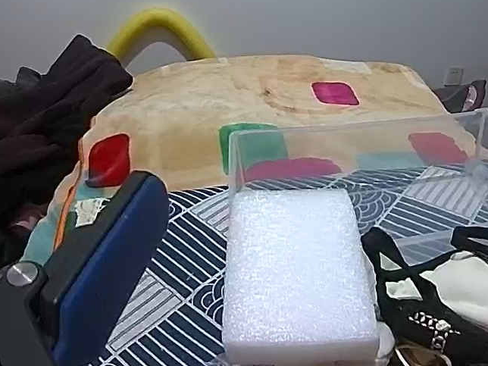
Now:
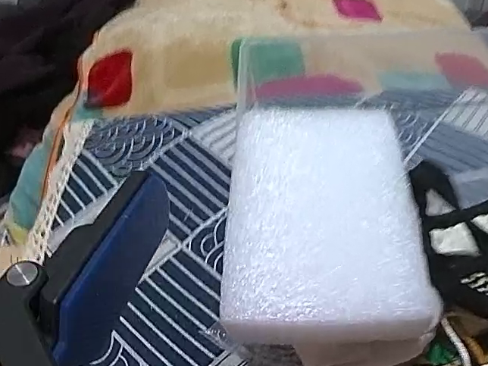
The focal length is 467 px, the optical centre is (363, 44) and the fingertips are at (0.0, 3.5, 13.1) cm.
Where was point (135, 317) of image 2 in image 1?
[148, 357]
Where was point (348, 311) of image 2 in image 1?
[315, 336]
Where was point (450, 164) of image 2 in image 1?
[408, 230]
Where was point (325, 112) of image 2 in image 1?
[299, 192]
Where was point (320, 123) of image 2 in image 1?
[295, 201]
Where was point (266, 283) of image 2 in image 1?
[255, 316]
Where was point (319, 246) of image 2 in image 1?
[295, 291]
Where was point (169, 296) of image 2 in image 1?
[176, 340]
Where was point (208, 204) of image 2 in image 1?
[206, 268]
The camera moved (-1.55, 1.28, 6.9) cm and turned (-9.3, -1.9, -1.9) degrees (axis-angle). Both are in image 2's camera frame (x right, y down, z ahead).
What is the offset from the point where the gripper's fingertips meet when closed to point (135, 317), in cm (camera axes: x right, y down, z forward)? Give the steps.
Match in image 1: (148, 357)
Lens distortion: too large to triangulate
Depth ≈ 21.0 cm
Right of the camera ≈ -13.1 cm
Down from the camera ≈ 15.7 cm
From the fingertips = (right, down, depth) − fingertips = (-13.1, 15.7, 21.0) − (0.0, 3.5, 13.1) = (-13.1, 12.2, 7.9) cm
Would the fingertips close on that exact spot? no
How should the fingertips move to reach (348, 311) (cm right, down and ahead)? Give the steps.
Match in image 1: (315, 336)
Lens distortion: too large to triangulate
Depth ≈ 14.8 cm
Right of the camera ≈ -0.5 cm
Down from the camera ≈ 9.6 cm
From the fingertips = (right, down, depth) − fingertips = (-0.5, 9.6, 14.8) − (0.0, 3.5, 13.1) = (-0.5, 6.1, 1.7) cm
Would the fingertips close on that exact spot? no
